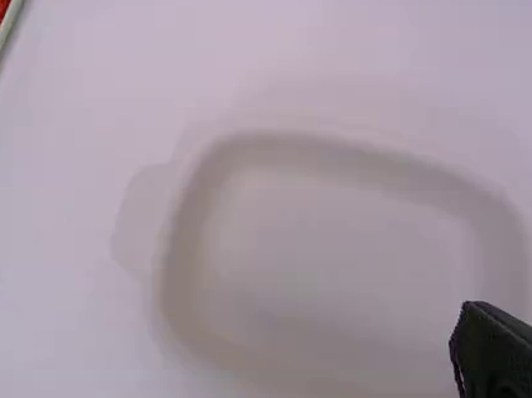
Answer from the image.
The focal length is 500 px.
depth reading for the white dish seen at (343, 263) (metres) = 0.29
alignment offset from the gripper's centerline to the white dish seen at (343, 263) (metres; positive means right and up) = +0.07, -0.11
